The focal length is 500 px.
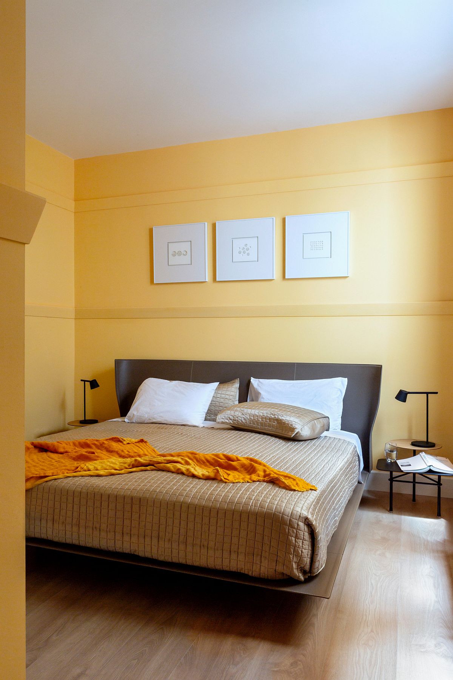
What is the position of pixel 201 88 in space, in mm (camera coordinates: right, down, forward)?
(-177, -1779, 3510)

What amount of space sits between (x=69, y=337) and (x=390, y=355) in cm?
300

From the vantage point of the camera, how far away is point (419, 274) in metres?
3.86

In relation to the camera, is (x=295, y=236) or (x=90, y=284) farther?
(x=90, y=284)

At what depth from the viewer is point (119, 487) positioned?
7.55 ft

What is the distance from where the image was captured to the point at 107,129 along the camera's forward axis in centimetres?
421

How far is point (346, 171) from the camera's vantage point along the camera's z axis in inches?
159

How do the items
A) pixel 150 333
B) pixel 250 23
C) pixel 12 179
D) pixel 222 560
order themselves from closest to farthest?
pixel 12 179 < pixel 222 560 < pixel 250 23 < pixel 150 333

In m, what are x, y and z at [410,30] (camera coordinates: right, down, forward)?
(1.06, -1.78, 2.86)

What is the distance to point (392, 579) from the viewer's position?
97.3 inches

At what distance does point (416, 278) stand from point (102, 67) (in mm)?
2704

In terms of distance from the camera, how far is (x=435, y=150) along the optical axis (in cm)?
381

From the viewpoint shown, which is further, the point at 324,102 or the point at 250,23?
the point at 324,102

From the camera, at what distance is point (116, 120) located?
4047 millimetres

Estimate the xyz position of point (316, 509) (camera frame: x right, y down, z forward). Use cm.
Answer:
(39, 73, 214)

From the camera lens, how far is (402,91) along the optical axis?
3.56 m

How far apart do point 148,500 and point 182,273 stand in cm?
267

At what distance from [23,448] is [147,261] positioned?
150 inches

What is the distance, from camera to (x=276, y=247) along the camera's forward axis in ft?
13.9

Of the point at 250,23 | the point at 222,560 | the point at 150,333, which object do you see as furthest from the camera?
the point at 150,333

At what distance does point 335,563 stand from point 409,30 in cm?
289

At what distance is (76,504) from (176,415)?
155cm

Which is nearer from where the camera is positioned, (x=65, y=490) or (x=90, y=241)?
(x=65, y=490)
